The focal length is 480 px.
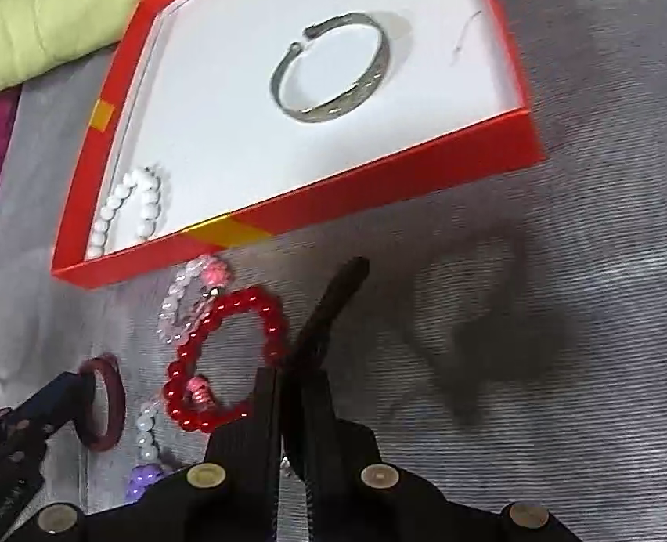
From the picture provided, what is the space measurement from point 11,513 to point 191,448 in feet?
0.29

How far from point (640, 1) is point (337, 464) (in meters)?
0.20

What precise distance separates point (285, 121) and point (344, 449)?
0.559 ft

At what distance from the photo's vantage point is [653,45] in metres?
0.14

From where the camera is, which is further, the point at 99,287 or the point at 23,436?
the point at 99,287

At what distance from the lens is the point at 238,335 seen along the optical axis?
196 millimetres

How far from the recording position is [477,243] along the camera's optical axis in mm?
153

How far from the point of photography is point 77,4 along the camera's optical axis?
0.35 meters

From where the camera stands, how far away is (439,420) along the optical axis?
0.14m

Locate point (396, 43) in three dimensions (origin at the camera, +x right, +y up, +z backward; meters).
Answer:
(0.030, 0.102, -0.199)

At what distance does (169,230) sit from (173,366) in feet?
0.26

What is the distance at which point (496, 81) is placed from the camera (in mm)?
167

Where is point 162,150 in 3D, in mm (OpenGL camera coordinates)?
(-103, 73, -273)

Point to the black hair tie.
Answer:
[329, 302]

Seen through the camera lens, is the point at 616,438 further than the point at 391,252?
No

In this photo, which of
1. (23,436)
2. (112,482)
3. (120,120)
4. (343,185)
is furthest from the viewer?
(120,120)

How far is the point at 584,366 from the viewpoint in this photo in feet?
0.40

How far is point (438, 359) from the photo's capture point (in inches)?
5.82
